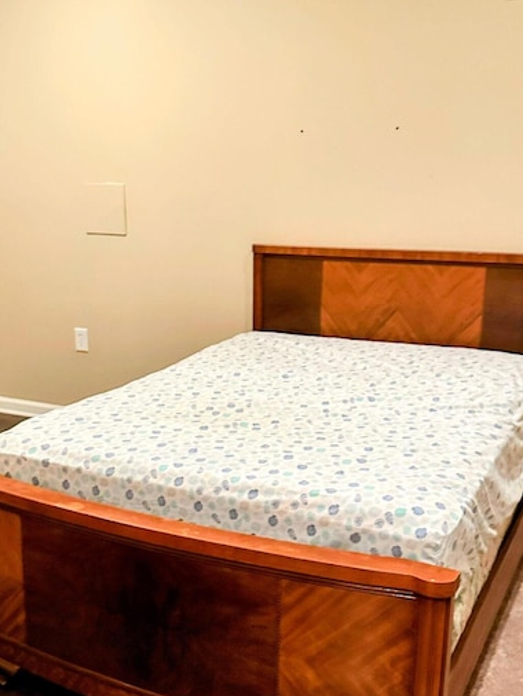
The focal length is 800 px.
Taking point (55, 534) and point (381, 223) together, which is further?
point (381, 223)

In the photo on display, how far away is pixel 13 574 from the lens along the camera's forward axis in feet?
5.96

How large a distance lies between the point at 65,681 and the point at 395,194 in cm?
216

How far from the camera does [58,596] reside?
5.73 feet

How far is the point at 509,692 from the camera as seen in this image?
1.91m

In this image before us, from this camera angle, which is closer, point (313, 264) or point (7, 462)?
point (7, 462)

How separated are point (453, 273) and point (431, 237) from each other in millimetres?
169

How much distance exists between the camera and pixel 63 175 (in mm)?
3813

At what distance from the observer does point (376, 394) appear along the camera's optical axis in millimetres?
2358

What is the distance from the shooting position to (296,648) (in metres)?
1.52

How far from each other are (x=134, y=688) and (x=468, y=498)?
82 cm

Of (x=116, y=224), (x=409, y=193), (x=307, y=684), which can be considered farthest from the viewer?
(x=116, y=224)

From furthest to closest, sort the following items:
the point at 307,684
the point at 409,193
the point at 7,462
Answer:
the point at 409,193, the point at 7,462, the point at 307,684

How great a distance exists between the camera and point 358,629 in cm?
147

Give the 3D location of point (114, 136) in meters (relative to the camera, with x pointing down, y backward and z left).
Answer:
(-0.95, -3.65, 0.66)

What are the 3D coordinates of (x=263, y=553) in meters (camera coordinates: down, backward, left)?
(0.39, -1.51, 0.00)

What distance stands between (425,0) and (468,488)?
2044 mm

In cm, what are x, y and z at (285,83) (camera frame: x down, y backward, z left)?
(-105, -327, -9)

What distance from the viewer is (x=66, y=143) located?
12.4 ft

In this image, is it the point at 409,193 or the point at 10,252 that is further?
the point at 10,252

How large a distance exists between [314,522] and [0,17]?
10.5ft

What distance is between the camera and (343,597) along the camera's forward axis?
1475mm

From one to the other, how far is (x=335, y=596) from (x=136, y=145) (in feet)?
8.62
